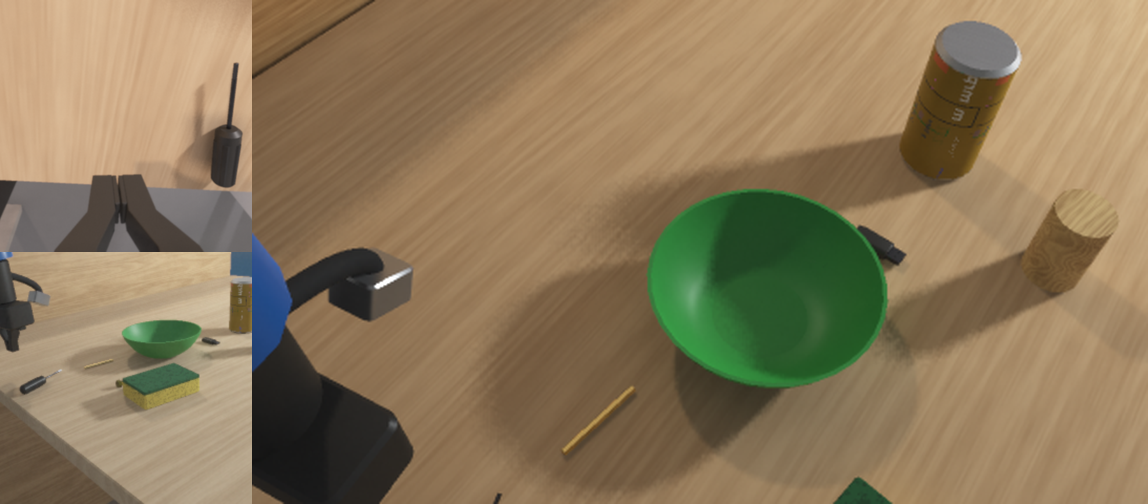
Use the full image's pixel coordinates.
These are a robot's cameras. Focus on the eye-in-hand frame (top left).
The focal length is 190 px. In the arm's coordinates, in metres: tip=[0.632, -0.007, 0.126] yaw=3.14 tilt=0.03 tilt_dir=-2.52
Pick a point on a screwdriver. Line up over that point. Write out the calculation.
Screwdriver: at (227, 144)
Spot straight below the gripper: (108, 131)
Error right in the image: about 0.084 m
Error up in the image: about -0.004 m
Image right, in the arm's axes = (cos(yaw), sin(yaw)) = (cos(3.14), sin(3.14)) = (-1.000, 0.002)
Image up, in the arm's axes = (-sin(yaw), cos(yaw)) = (-0.002, -1.000)
Move = error right * image right + error up * image up = 0.084 * (-1.000, 0.002) + (-0.004) * (-0.002, -1.000) = (-0.084, 0.004) m
Target = tip + move = (0.632, -0.007) + (-0.084, 0.004) = (0.548, -0.003) m
Length of the move = sqrt((-0.084)^2 + 0.004^2) = 0.084 m
Lined up already (within 0.02 m)? 0.084 >= 0.02, so no
